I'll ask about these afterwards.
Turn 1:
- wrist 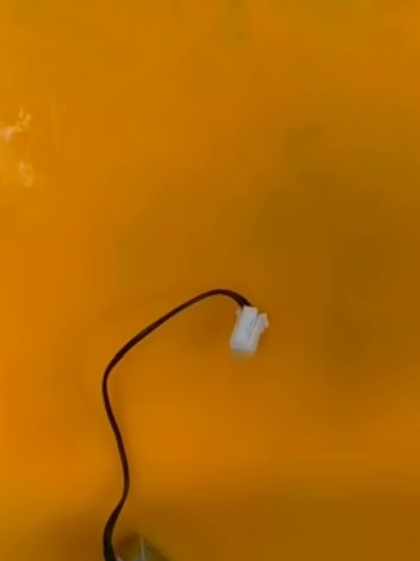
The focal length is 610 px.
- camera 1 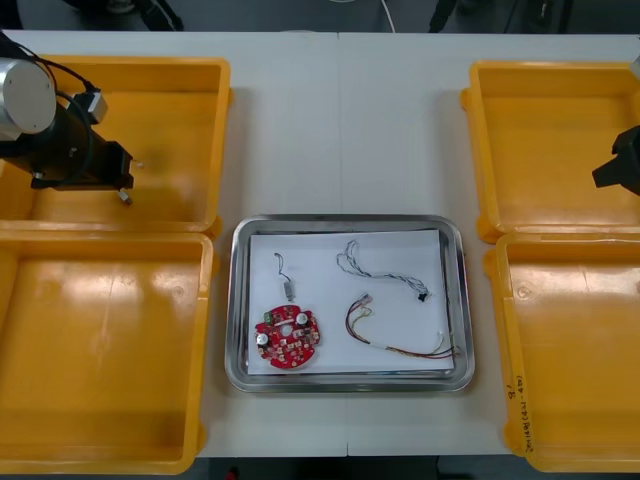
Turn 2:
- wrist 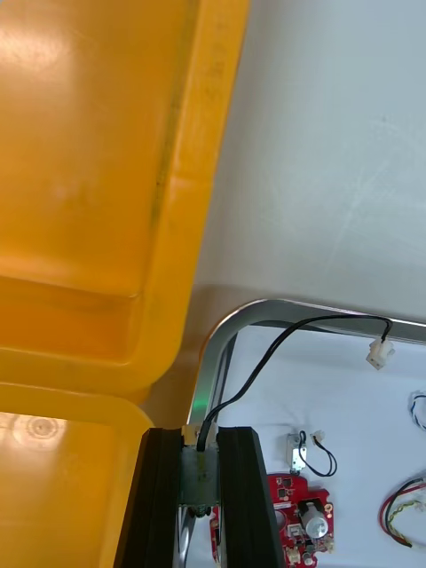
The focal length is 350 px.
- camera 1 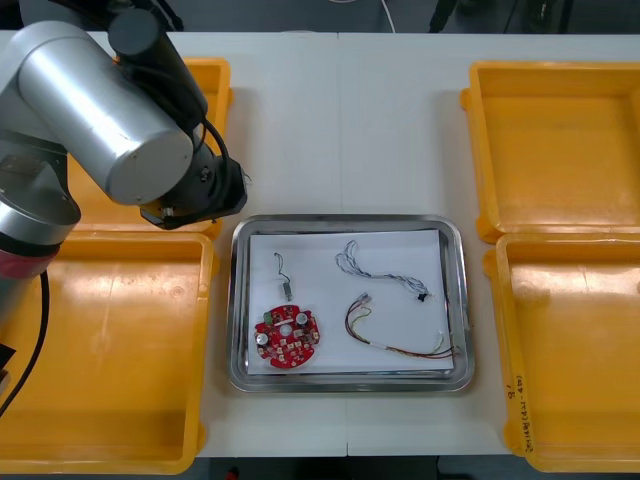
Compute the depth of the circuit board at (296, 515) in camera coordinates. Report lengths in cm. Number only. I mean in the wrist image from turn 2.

25.1

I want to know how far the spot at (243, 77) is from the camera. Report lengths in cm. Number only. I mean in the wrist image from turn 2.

18.0

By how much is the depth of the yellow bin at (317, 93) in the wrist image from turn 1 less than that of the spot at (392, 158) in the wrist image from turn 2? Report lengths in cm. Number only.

8.1

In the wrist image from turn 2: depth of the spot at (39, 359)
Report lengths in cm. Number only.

13.9

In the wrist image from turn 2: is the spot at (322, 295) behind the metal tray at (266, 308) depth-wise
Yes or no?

yes

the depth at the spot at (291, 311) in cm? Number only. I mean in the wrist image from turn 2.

18.4

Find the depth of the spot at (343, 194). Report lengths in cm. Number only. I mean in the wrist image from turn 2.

20.1

